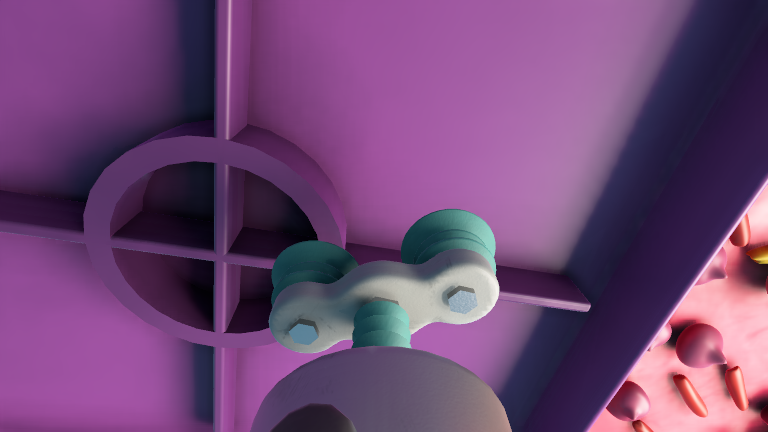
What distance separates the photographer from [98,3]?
0.461ft

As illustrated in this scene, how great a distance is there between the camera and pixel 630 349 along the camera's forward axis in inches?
7.45

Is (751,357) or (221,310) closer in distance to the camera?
(221,310)

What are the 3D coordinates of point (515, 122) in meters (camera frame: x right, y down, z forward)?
(0.060, -0.043, 0.169)

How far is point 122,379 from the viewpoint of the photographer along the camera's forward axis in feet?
0.76

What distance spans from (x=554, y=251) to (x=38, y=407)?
33.5cm

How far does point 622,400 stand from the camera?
0.31 m

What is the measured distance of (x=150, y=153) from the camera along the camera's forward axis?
14.2 cm

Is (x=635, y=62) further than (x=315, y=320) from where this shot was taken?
Yes

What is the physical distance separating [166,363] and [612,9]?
0.29 metres

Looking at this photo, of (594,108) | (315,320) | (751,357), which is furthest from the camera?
(751,357)

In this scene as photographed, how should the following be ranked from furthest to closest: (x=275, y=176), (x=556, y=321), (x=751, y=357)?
1. (x=751, y=357)
2. (x=556, y=321)
3. (x=275, y=176)

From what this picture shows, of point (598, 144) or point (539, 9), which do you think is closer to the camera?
point (539, 9)

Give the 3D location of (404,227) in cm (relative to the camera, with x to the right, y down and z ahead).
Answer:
(1.1, 0.6, 19.2)

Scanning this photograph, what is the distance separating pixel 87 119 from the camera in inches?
6.28

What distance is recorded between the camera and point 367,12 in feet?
0.48

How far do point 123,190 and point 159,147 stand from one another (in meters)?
0.03

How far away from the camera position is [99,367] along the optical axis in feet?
0.74

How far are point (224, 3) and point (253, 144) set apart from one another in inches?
1.88

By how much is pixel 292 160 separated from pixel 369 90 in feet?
0.15

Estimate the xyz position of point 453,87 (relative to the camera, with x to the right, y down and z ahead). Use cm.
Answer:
(3.0, -5.6, 16.1)

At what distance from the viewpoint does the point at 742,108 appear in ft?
0.51

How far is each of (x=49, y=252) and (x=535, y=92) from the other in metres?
0.25
